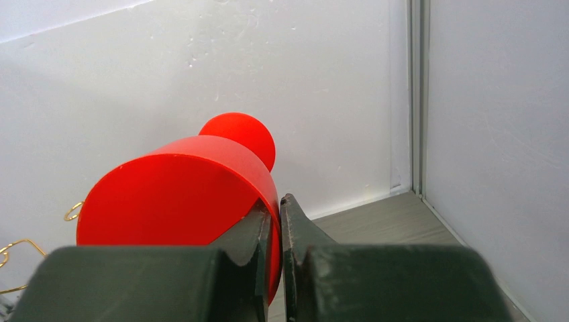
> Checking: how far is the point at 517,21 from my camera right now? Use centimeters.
Somewhere near 37.1 centimetres.
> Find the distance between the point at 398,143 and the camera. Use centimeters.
72.4 centimetres.
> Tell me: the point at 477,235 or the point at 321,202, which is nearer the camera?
Should be the point at 477,235.
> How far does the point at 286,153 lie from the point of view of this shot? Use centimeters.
The depth is 69.5 centimetres.
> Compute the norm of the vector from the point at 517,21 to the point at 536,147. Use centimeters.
It comes to 16.8 centimetres.
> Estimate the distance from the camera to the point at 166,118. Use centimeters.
Around 61.4 centimetres.
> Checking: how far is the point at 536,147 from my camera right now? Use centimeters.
Depth: 39.4 centimetres.
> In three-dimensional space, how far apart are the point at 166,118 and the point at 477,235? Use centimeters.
It's about 68.1 centimetres.
